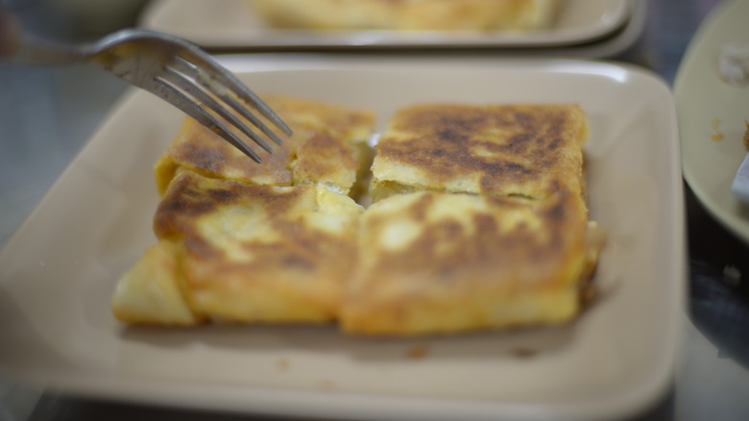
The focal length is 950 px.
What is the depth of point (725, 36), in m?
0.378
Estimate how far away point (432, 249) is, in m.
0.278
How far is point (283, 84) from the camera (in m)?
0.389
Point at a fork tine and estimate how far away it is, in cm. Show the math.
Position in the image: (231, 85)
Edge pixels: (184, 49), (291, 131)
Span in pixels = sqrt((291 - 184)^2 + (131 - 49)^2) = 135 px
Real span ≈ 4.6 cm
Distance from the camera = focal length * real span / span in pixels = 950 * 4.6 / 135 = 32.4 cm
